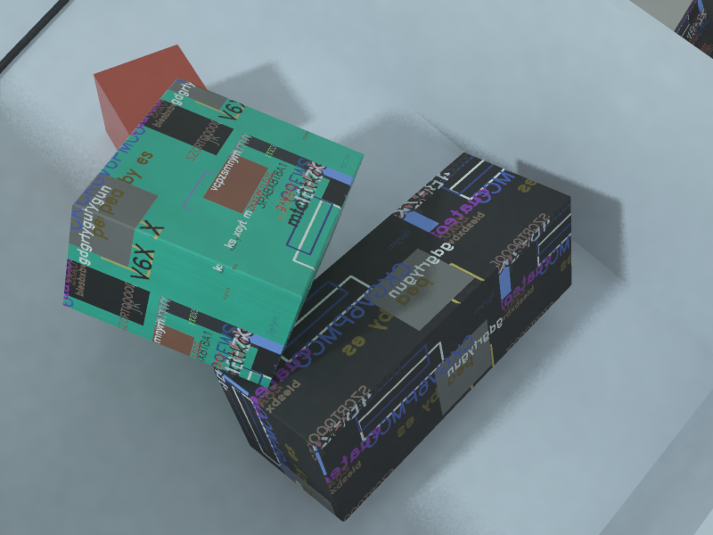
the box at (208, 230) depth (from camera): 36.8 centimeters
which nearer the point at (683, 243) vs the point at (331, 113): The point at (683, 243)
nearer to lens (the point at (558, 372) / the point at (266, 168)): The point at (266, 168)
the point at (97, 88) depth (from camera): 51.3 centimeters
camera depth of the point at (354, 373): 39.9 centimeters
